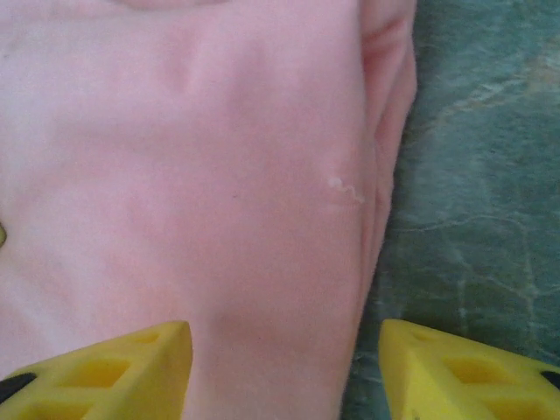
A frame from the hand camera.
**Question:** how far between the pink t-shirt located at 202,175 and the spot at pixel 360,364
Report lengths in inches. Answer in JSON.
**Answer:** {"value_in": 3.0}

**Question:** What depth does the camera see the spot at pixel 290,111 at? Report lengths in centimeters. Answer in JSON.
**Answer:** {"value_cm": 8.6}

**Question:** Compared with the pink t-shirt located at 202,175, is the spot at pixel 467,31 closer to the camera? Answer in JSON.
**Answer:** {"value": true}

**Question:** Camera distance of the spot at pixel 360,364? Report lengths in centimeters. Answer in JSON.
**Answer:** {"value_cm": 10.6}

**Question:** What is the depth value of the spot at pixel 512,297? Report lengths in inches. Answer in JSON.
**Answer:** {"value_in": 3.1}

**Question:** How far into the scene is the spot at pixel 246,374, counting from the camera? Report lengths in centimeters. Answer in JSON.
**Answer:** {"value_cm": 10.4}

